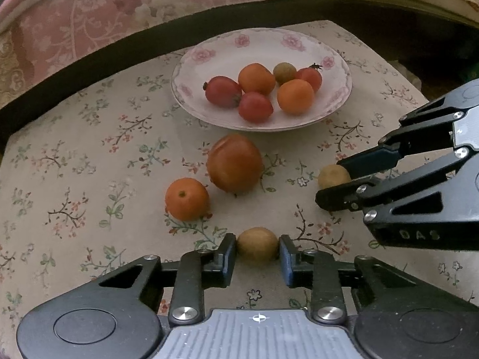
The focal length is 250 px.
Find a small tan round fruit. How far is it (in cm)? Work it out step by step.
Position in the image: (257, 243)
Edges: (254, 227), (261, 263)
Size in the image = √((261 − 254)² + (263 − 227)²) = 37 px
Actual size ≈ 2.3 cm
Depth = focal length × actual size ÷ size in the image = 250 × 2.3 ÷ 37 = 15.5 cm
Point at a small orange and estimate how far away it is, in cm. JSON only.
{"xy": [187, 198], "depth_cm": 16.7}
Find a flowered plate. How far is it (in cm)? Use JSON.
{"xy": [227, 47], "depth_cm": 27.3}
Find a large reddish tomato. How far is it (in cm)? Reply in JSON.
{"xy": [235, 163], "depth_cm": 16.9}
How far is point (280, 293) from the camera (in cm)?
15.6
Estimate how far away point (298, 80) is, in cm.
20.9
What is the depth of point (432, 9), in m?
0.390
